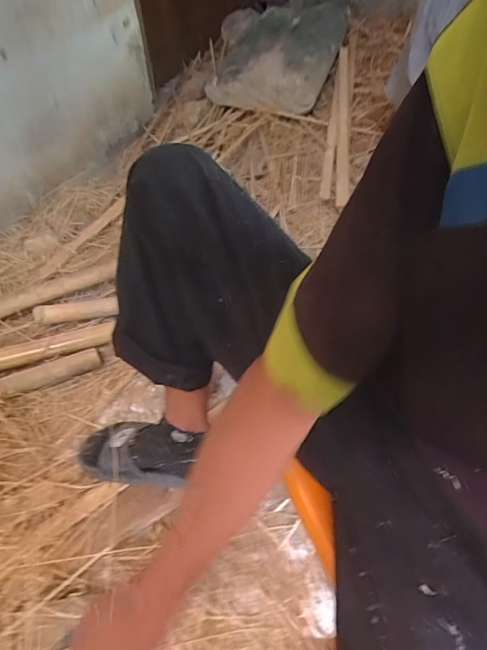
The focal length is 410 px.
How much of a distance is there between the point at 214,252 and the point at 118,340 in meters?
0.18

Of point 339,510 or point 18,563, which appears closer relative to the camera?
point 339,510

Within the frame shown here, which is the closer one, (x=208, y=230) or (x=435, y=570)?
(x=435, y=570)

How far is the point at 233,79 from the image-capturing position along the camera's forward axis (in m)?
1.27

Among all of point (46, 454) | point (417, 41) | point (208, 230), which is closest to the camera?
point (208, 230)

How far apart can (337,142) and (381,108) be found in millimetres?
219

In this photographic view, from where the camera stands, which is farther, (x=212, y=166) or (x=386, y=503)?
(x=212, y=166)

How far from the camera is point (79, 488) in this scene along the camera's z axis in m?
0.68

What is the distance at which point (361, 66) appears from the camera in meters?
1.43

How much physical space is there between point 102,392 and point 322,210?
69.4 cm

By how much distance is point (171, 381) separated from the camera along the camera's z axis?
21.60 inches

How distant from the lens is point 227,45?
140.1cm

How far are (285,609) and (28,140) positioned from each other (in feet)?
3.60

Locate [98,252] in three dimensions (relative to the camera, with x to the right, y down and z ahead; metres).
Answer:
(-0.353, -0.176, 1.005)

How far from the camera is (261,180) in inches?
45.07

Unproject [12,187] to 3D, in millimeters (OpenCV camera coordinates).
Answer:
(-581, -344, 1039)

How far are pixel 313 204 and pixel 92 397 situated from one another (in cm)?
71.4

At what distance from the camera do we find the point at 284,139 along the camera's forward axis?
1249 millimetres

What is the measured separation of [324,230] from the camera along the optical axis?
3.372ft

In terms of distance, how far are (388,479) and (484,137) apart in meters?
0.31

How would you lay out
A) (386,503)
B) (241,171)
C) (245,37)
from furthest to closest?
(245,37)
(241,171)
(386,503)

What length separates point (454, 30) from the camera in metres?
0.18

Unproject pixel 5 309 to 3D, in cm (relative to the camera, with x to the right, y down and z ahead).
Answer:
(-49.8, -3.2, 86.5)
